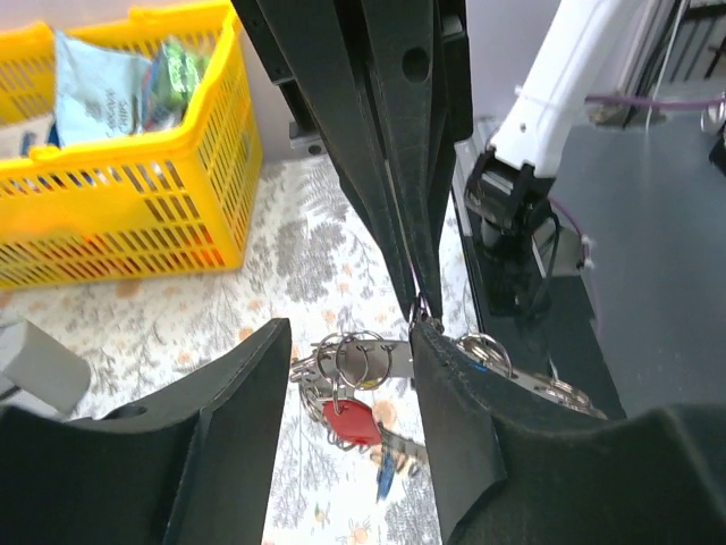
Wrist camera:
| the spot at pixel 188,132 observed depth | 16.4 inches |
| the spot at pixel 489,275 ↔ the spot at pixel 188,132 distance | 14.8 inches |
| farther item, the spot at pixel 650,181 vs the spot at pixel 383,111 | The spot at pixel 650,181 |
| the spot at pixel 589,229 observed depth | 23.0 inches |
